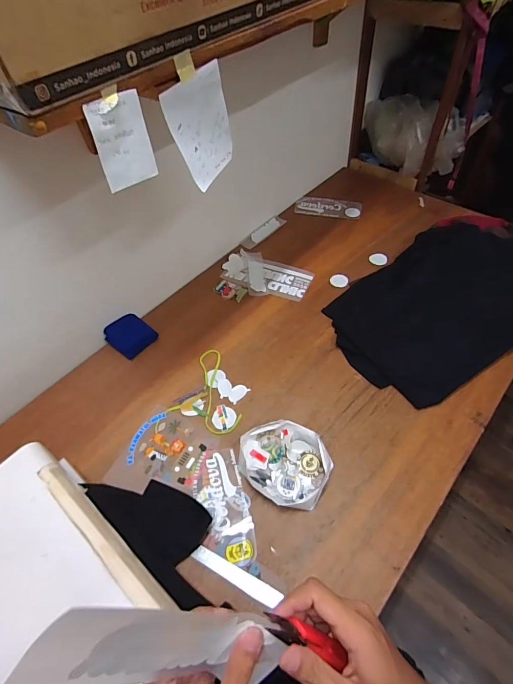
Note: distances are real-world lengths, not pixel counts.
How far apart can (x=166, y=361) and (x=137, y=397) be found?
12.6 centimetres

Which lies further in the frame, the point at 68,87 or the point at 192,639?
the point at 68,87

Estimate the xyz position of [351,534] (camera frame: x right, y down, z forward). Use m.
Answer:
(0.189, 0.383, 0.727)

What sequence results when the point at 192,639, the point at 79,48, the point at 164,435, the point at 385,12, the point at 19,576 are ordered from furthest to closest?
the point at 385,12, the point at 164,435, the point at 19,576, the point at 79,48, the point at 192,639

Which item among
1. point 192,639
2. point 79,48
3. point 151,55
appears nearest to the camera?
point 192,639

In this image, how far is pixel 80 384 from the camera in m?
0.980

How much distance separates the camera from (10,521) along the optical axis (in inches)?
23.96

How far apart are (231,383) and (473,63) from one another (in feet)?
4.040

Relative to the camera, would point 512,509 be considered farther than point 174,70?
Yes

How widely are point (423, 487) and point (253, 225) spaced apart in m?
0.984

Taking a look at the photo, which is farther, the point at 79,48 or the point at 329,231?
the point at 329,231

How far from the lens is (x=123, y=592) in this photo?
1.791 feet

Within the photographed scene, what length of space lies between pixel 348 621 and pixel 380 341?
2.472 ft

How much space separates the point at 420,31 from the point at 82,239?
4.958 feet

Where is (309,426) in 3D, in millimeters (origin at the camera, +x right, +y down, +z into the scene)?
(125, 200, 863)

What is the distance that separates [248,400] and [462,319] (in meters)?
0.584

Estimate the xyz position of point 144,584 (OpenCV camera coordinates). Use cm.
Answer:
(-17.2, 37.3, 55.8)

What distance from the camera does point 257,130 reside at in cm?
114.2

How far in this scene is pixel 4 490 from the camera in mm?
640

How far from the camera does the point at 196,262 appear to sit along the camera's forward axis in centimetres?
120.0

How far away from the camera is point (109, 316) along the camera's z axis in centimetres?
103.9

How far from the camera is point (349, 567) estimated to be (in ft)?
2.284

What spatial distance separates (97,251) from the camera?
0.944m
